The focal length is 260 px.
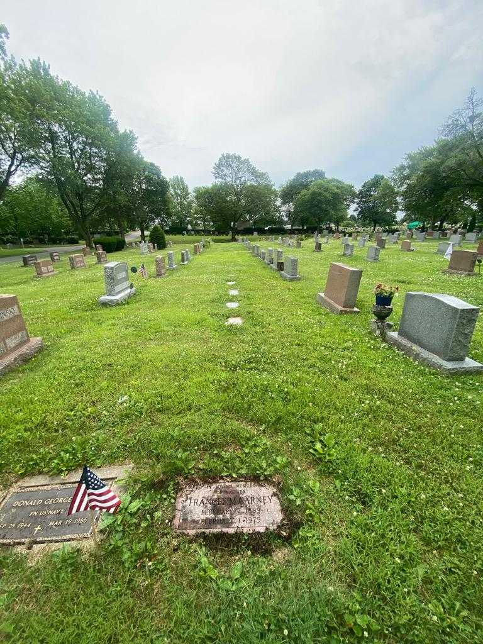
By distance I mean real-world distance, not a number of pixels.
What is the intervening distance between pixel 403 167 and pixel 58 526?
51.3 meters

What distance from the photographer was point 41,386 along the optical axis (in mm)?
4316

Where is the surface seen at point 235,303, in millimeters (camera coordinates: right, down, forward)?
(-203, -630, 8781)

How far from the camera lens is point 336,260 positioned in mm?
18125

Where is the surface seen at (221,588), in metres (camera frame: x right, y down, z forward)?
(-0.15, 1.96, 1.90)

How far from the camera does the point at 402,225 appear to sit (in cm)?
6575

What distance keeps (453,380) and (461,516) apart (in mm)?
2531

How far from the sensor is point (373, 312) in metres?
5.88

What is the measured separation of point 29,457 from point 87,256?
27.7 metres

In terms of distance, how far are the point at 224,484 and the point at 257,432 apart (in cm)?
78

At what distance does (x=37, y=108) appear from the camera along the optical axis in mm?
21453

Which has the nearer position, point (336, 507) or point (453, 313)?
point (336, 507)

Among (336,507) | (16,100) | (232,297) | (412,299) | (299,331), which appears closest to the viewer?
(336,507)

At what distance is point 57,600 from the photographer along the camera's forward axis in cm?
185

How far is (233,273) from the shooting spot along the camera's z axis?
14289 millimetres

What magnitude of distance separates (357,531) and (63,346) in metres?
6.31

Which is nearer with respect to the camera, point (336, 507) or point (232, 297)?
point (336, 507)

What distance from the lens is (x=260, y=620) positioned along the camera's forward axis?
1754mm

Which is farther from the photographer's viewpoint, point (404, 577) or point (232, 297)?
point (232, 297)

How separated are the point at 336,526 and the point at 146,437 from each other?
2.26m

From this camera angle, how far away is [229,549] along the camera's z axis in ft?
7.01

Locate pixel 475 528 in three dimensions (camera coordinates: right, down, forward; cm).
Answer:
(201, 177, 222)

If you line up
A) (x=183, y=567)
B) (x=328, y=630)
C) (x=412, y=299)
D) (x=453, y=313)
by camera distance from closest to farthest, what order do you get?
(x=328, y=630), (x=183, y=567), (x=453, y=313), (x=412, y=299)
